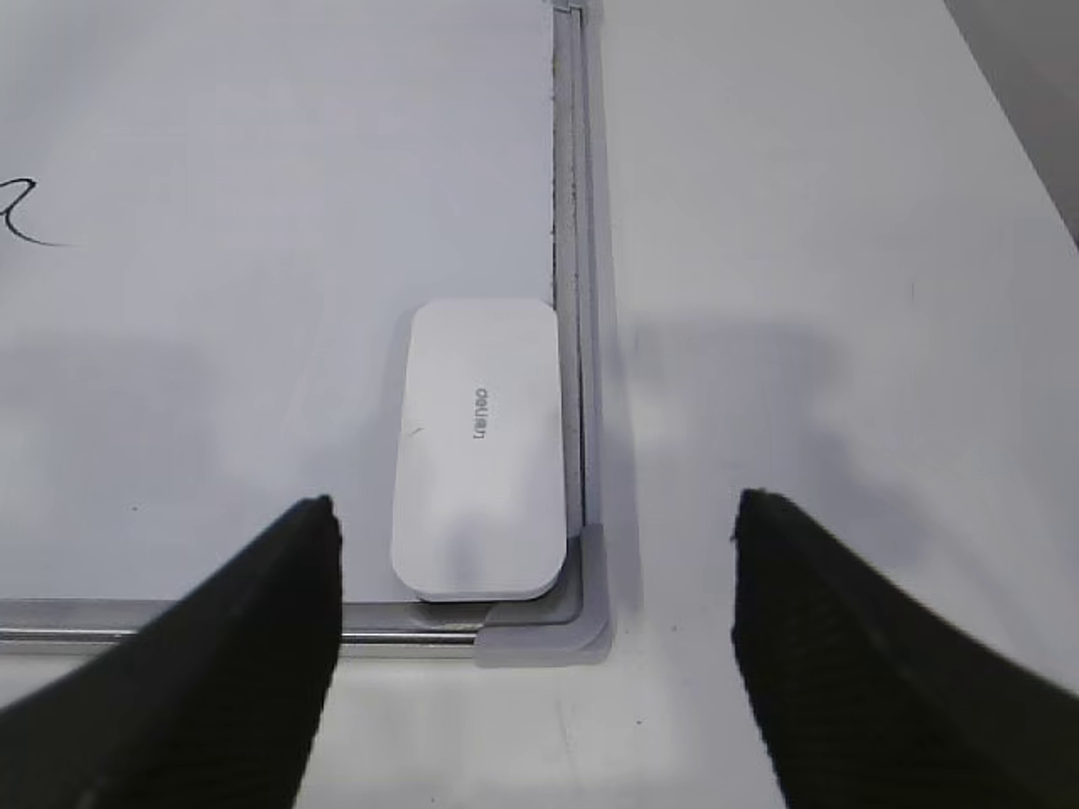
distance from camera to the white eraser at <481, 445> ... 30.6 centimeters
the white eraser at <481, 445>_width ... 6.2 centimeters
